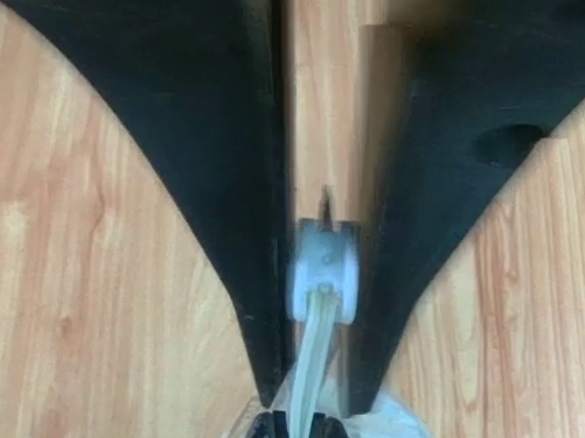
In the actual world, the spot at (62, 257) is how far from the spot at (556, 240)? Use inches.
about 9.2 inches
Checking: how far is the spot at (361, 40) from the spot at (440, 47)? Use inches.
about 14.8 inches
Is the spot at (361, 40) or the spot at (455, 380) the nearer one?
the spot at (455, 380)
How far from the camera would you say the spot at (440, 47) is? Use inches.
about 3.4 inches
